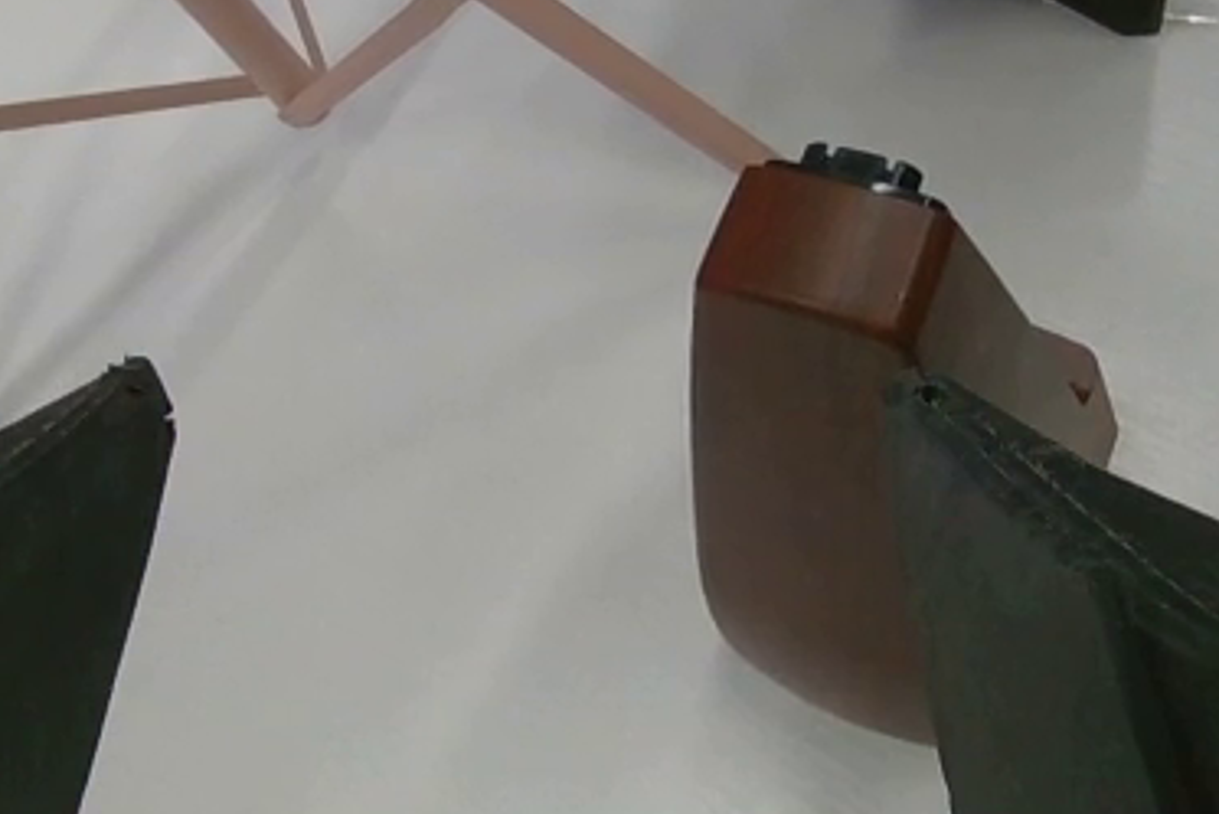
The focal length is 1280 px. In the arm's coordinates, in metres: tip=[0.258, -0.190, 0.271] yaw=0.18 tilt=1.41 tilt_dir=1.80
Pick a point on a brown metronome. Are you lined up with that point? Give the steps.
Brown metronome: at (844, 279)
Spot straight below the gripper: (828, 743)
Gap right in the picture ≈ 0.034 m
Gap up in the picture ≈ 0.041 m
Picture right, in the arm's axes = (cos(yaw), sin(yaw)) = (cos(0.18), sin(0.18)) = (0.984, 0.179)
Picture up, in the arm's axes = (-sin(yaw), cos(yaw)) = (-0.179, 0.984)
Move = gap right × picture right + gap up × picture up = 0.034 × (0.984, 0.179) + 0.041 × (-0.179, 0.984) = (0.026, 0.046) m
Goal = tip + move = (0.258, -0.190) + (0.026, 0.046) = (0.284, -0.144) m
Distance to move = √(0.026² + 0.046²) = 0.053 m
Lined up (within 0.02 m)? 0.053 ≥ 0.02, so no
